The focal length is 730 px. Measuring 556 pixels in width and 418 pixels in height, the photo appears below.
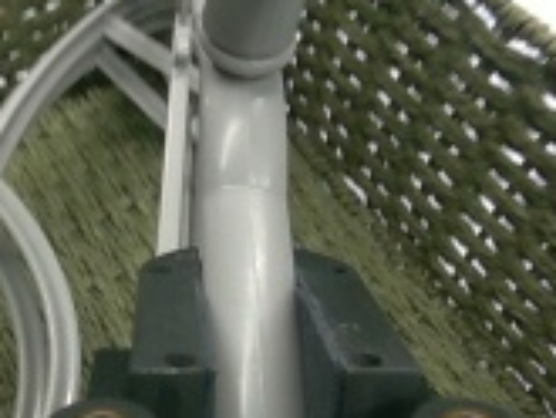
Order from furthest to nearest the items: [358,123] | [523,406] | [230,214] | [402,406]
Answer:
[358,123] > [523,406] > [230,214] > [402,406]

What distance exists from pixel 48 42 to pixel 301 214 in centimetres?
13.0

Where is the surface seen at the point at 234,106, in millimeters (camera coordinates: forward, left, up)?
(124, 8, 17)

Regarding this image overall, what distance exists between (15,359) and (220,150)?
16.3cm

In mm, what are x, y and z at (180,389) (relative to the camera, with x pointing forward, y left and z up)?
(76, 10, -19)

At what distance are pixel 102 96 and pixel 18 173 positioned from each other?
55 mm

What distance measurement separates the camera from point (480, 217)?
0.248m

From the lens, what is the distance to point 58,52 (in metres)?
0.259

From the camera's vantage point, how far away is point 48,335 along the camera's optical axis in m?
0.210

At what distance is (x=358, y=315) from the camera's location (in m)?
0.091

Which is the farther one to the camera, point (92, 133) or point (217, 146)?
point (92, 133)

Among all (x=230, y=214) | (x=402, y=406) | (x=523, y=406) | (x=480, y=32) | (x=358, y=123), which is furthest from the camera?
(x=358, y=123)

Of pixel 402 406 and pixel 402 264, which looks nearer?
pixel 402 406

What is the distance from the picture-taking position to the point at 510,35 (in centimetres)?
21.3

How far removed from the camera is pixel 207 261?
10.6cm

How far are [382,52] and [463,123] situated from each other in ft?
0.128

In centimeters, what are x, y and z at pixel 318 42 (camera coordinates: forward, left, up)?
(28.6, -1.4, 6.3)

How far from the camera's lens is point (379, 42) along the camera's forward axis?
0.847ft

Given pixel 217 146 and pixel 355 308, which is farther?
pixel 217 146

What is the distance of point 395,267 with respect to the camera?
29.2 centimetres

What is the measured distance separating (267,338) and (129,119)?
0.238 meters

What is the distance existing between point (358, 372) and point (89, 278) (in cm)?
20.6

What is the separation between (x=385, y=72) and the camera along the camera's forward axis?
0.857ft
